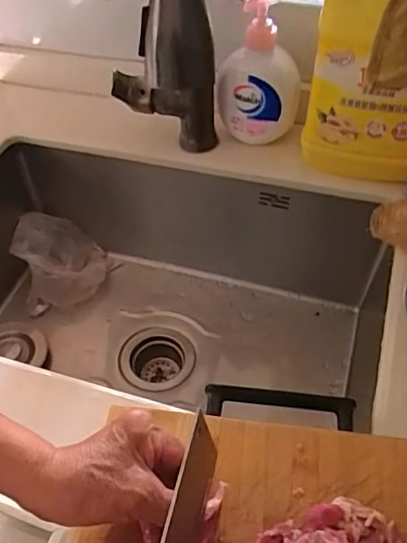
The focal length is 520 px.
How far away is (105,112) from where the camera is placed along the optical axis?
2.624 feet

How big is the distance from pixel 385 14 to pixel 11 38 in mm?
550

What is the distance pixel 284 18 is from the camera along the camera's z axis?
2.227 feet

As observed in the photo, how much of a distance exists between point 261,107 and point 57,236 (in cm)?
35.8

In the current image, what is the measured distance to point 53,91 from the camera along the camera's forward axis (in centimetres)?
81.9

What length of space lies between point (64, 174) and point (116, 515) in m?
0.581

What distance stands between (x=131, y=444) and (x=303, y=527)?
5.51 inches

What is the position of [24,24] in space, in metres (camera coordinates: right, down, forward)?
(-0.263, -0.361, 0.772)

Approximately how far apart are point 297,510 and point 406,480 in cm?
8.5

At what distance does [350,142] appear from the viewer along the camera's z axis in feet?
2.000

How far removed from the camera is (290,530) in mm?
347

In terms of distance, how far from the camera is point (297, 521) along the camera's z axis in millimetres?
360

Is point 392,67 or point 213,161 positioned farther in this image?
point 213,161

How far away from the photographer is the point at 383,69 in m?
0.534

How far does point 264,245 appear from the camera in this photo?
2.537 ft

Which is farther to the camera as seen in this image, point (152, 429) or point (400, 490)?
point (400, 490)

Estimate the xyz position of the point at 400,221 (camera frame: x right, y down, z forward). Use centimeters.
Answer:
(20.0, -5.0, 54.0)

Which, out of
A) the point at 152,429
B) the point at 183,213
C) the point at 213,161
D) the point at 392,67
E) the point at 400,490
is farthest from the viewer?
the point at 183,213

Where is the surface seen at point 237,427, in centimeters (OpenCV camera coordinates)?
(2.7, 12.6, 41.0)

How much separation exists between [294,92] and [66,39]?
1.137 ft

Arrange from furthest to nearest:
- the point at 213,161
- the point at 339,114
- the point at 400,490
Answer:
1. the point at 213,161
2. the point at 339,114
3. the point at 400,490

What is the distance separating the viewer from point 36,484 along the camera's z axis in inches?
11.78

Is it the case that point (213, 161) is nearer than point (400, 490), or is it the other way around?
point (400, 490)
